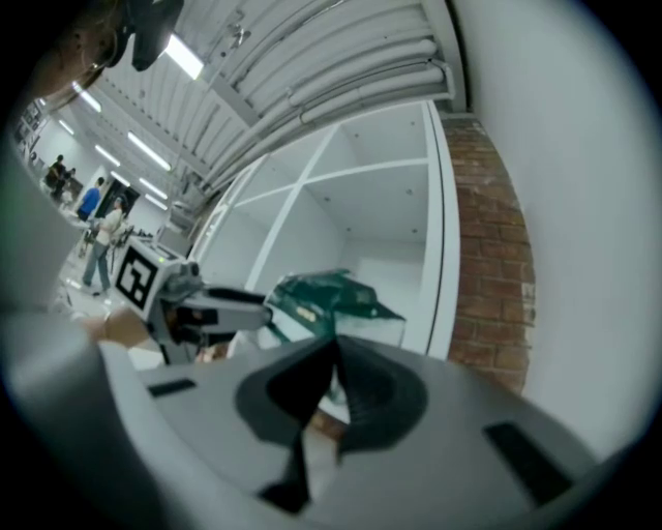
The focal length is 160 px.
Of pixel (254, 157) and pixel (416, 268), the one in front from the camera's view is pixel (416, 268).
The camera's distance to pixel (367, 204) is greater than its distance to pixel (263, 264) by 54 mm.
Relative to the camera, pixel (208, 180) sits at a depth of 2019 mm.
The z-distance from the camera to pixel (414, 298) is 345 mm.
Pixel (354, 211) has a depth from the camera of 363 mm.
